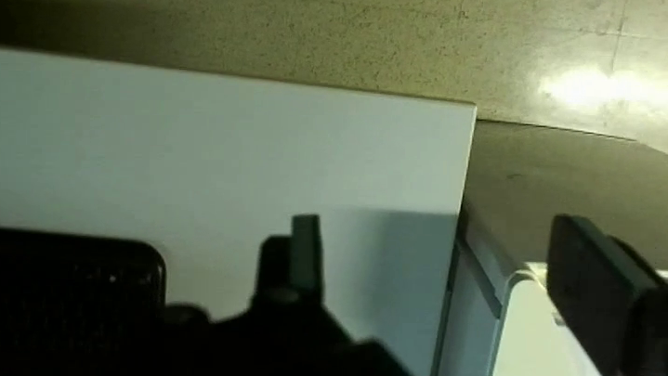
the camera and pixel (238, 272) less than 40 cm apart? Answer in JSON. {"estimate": false}
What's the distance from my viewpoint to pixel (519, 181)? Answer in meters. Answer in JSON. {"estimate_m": 0.92}
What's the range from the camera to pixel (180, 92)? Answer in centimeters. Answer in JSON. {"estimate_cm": 69}
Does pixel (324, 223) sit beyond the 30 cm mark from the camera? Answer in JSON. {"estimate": true}
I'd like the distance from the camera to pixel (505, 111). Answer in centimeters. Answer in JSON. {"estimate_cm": 150}
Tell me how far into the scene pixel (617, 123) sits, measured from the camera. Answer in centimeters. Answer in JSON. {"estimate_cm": 150}
